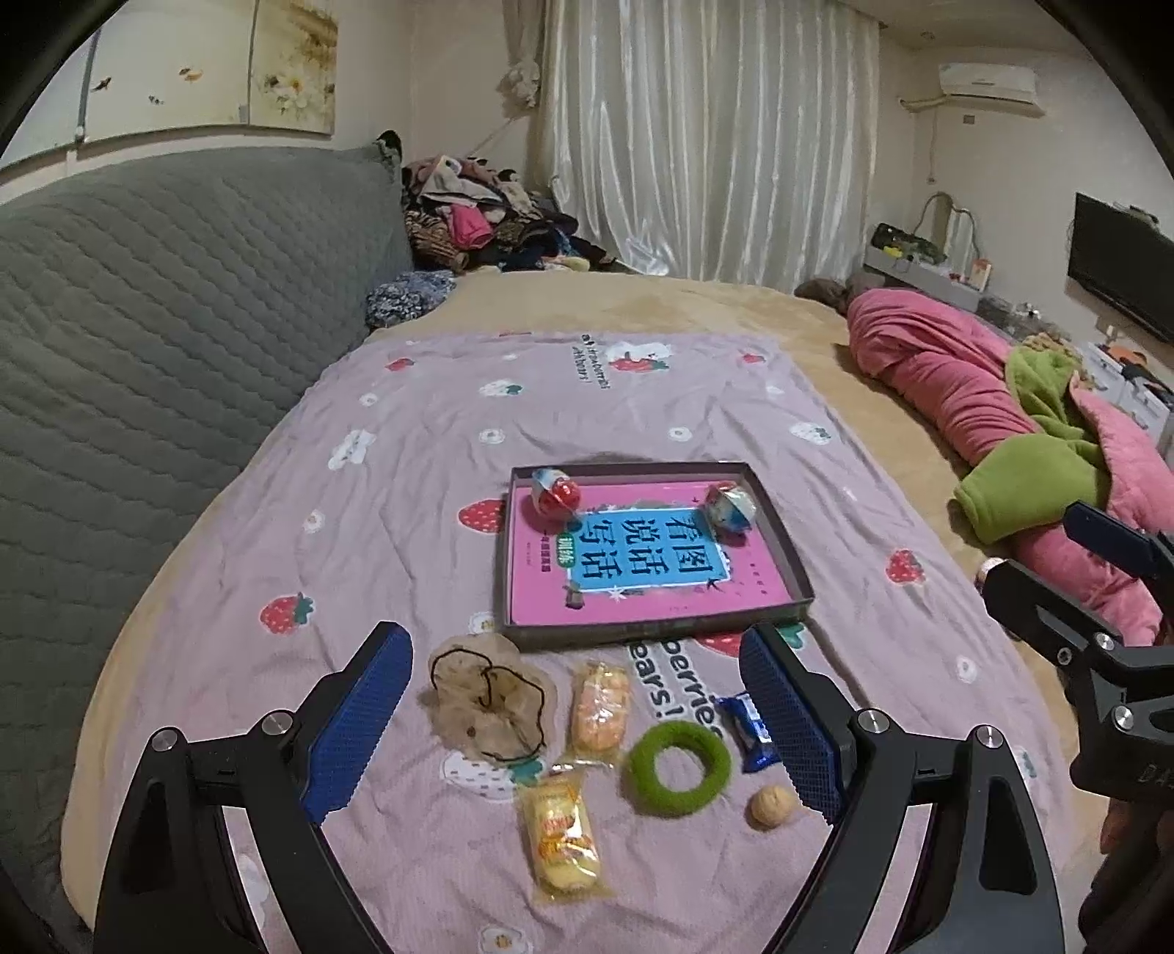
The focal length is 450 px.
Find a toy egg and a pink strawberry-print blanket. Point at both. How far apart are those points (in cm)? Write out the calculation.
Toy egg: at (556, 494), depth ≈ 48.8 cm
Pink strawberry-print blanket: at (368, 511), depth ≈ 51.4 cm
Offset across the image ≈ 23.4 cm
Depth offset = 51.4 − 48.8 = 2.6 cm
Distance = √(offset across the image² + depth offset²) = √(23.4² + 2.6²) = 23.5 cm
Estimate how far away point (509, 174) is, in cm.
194.1
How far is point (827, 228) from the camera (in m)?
2.280
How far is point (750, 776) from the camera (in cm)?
29.0
